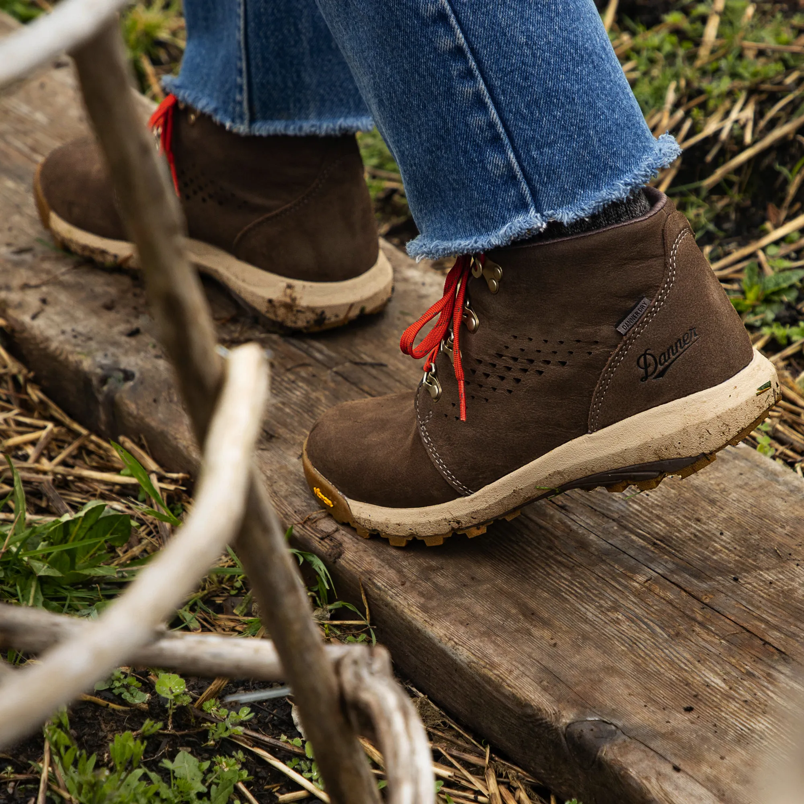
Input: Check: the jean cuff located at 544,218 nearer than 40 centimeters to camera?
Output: nope
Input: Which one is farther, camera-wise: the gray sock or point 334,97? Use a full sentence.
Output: When the gray sock and point 334,97 are compared by camera distance, the farther is point 334,97.
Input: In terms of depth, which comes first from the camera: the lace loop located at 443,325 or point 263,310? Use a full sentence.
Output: Of the lace loop located at 443,325 and point 263,310, nearest the camera position is the lace loop located at 443,325.
